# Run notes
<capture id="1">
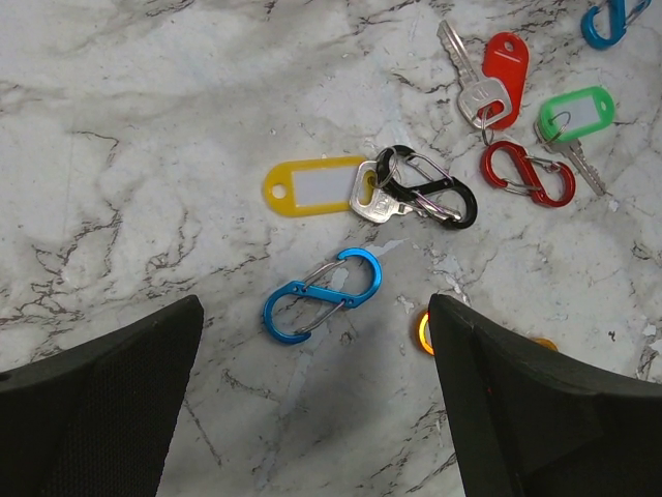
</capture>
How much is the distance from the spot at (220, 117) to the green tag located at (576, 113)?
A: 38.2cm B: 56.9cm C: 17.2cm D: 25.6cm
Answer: C: 17.2cm
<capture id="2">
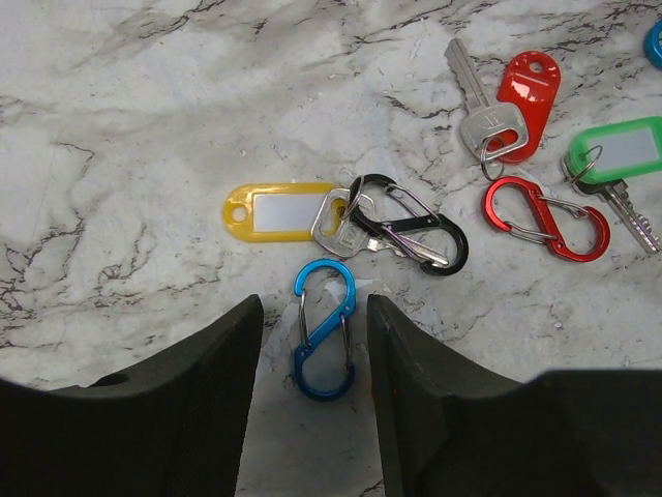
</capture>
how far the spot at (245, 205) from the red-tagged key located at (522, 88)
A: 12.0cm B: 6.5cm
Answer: A: 12.0cm
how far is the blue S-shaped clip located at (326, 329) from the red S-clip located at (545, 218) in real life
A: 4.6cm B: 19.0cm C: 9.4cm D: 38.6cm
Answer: C: 9.4cm
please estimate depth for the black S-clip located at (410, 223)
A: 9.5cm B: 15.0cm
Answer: B: 15.0cm
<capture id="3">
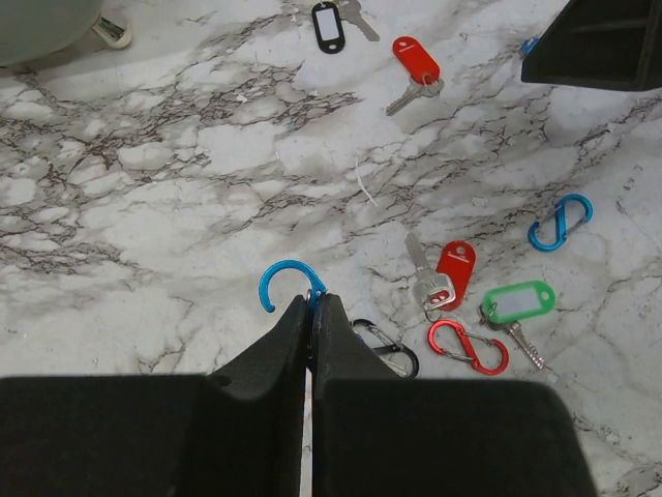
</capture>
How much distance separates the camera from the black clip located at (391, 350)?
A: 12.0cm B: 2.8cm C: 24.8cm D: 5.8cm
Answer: C: 24.8cm
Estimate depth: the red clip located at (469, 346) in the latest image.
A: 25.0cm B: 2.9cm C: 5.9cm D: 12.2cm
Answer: A: 25.0cm
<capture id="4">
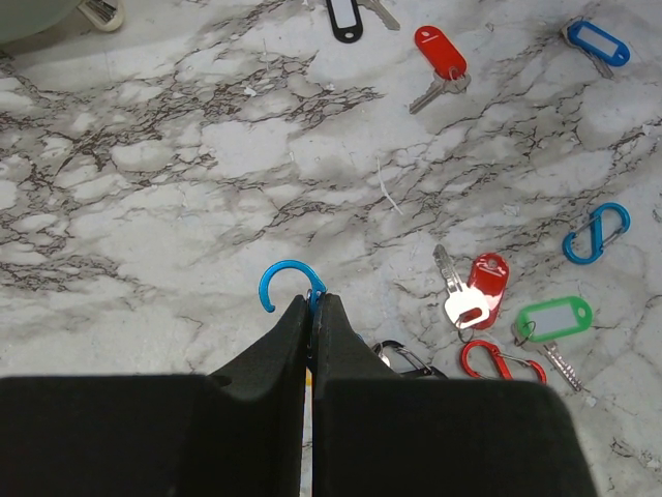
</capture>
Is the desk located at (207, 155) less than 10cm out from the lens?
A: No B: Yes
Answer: A: No
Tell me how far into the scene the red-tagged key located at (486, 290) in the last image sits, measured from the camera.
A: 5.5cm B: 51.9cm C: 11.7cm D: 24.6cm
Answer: D: 24.6cm
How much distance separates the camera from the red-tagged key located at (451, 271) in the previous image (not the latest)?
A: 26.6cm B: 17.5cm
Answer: A: 26.6cm
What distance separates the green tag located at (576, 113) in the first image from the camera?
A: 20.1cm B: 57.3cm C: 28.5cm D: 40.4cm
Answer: A: 20.1cm
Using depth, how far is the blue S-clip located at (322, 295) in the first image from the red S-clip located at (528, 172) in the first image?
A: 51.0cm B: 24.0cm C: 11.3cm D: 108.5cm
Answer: C: 11.3cm
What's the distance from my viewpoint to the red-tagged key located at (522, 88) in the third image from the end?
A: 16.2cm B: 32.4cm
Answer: A: 16.2cm
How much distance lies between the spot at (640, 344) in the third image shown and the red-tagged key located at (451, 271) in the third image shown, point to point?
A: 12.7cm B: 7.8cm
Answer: A: 12.7cm
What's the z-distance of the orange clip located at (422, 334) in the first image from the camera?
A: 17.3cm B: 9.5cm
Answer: A: 17.3cm
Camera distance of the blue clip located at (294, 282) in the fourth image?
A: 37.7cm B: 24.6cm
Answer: B: 24.6cm
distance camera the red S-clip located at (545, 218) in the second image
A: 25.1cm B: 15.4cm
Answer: B: 15.4cm
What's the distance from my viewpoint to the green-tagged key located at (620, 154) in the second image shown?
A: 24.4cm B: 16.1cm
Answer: B: 16.1cm
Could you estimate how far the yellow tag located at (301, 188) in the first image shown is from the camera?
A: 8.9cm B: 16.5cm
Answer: B: 16.5cm
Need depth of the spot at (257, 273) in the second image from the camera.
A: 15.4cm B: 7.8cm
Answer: A: 15.4cm
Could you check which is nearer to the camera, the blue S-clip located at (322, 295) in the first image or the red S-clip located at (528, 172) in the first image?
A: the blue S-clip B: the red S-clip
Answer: A: the blue S-clip
